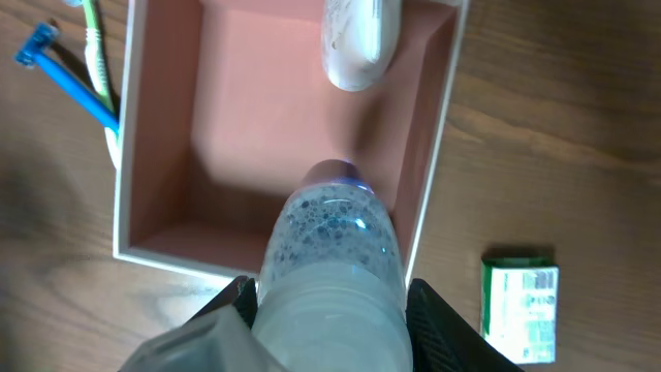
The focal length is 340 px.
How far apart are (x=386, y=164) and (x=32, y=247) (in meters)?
0.346

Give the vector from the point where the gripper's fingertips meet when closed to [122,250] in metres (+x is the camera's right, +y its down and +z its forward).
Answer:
(-0.136, 0.009, 0.126)

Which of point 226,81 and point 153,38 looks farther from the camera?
point 226,81

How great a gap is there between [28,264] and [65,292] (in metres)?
0.045

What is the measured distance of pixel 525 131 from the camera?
279 millimetres

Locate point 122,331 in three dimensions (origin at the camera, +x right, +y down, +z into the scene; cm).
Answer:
(-20.4, 14.6, 33.0)

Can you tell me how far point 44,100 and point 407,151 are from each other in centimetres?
32.4

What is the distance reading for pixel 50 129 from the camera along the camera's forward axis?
0.987ft

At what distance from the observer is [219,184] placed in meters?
0.300

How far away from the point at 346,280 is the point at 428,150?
13.9 centimetres

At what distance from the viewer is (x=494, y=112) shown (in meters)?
0.278

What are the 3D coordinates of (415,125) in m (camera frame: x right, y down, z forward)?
(0.069, -0.046, 0.262)

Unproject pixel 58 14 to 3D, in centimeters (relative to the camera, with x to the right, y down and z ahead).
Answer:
(-23.1, -14.5, 28.5)

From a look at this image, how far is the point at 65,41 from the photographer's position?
0.944 feet

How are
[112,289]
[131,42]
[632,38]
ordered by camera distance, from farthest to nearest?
[112,289]
[632,38]
[131,42]

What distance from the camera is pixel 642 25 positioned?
0.262 metres

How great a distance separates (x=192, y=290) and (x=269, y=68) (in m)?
0.217

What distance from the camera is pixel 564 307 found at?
0.302 m

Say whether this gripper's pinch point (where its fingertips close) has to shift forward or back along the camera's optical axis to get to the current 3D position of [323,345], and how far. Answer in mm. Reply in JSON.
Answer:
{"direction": "back", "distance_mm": 22}

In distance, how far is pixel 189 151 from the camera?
29.5 cm

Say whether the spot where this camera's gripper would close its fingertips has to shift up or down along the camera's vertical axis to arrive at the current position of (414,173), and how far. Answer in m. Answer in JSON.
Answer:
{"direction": "up", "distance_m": 0.043}

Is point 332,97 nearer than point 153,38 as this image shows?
No

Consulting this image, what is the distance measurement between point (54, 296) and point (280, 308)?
36.7 centimetres

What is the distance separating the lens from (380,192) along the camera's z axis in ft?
0.961

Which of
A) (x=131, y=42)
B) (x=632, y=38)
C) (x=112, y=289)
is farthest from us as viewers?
(x=112, y=289)

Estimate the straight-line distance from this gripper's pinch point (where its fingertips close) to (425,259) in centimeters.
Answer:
22.7

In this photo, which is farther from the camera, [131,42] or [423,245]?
[423,245]
